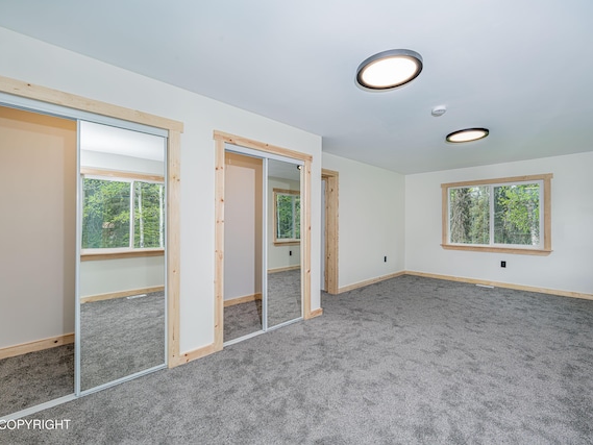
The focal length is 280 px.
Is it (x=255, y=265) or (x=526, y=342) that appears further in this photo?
(x=255, y=265)

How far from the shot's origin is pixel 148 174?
244cm

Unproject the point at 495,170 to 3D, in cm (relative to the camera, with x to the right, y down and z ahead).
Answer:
(396, -104, 562)

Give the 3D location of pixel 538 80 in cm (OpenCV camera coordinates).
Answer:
(201, -118, 236)

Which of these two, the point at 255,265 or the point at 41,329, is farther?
the point at 255,265

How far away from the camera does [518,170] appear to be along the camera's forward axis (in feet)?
17.6

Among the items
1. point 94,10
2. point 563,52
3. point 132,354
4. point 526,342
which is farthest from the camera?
point 526,342

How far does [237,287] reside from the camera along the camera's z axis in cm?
420

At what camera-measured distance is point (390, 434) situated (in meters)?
1.70

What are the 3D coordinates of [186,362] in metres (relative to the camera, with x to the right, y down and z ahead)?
(-1.00, 1.26, 2.48)

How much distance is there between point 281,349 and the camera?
279cm

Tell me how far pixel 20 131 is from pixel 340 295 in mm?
4640

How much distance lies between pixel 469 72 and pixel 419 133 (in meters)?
1.52

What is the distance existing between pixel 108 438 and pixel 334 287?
3.81 metres

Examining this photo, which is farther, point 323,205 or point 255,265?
point 323,205

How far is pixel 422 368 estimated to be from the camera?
2466 millimetres

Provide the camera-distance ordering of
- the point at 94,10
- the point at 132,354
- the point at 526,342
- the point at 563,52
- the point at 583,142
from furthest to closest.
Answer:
the point at 583,142
the point at 526,342
the point at 132,354
the point at 563,52
the point at 94,10

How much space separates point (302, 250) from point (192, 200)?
5.33ft

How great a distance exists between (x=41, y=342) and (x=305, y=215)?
122 inches

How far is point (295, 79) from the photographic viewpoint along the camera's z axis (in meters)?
2.34

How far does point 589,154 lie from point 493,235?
191 cm

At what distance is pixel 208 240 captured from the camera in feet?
8.70

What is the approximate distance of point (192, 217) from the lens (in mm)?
2530
